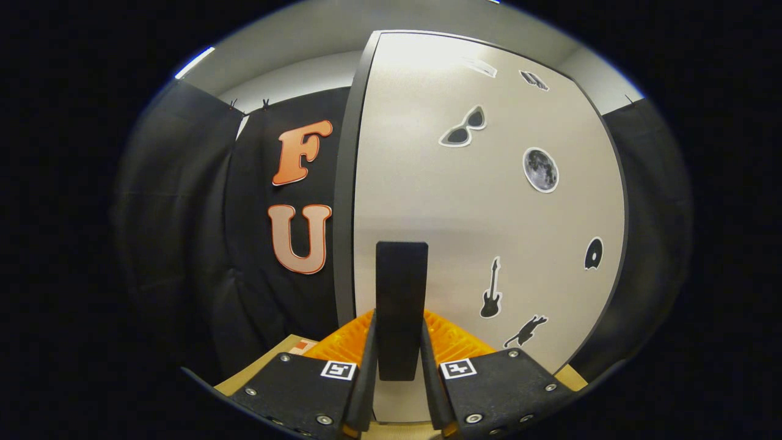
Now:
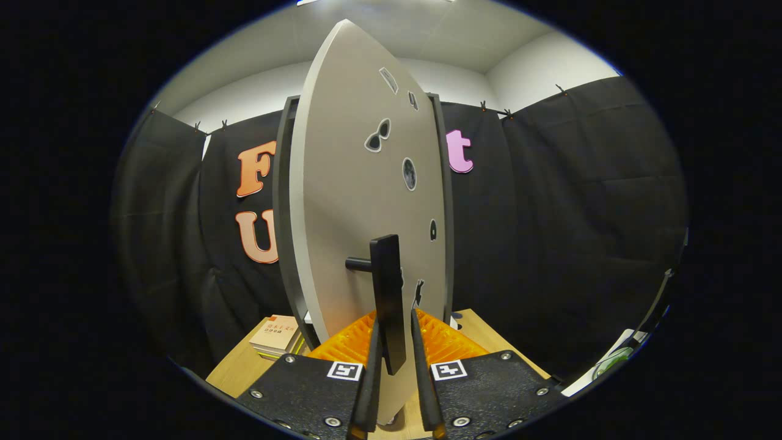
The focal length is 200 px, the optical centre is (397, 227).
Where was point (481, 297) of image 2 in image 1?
hidden
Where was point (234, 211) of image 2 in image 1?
[267, 202]
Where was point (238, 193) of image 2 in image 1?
[274, 180]
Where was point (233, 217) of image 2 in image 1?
[265, 210]
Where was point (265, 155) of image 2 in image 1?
[313, 136]
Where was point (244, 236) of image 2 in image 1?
[276, 235]
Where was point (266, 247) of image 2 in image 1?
[304, 252]
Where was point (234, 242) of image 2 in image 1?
[264, 241]
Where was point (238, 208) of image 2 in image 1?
[273, 199]
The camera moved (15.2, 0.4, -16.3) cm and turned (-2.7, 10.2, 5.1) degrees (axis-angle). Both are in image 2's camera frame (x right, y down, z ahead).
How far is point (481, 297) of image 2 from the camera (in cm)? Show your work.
Match in image 1: hidden, so can't triangulate
Depth by eye ≈ 104.6 cm
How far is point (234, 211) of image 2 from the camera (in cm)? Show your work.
Match in image 1: (267, 202)
Lens distortion: too large to triangulate
Depth by eye ≈ 74.7 cm
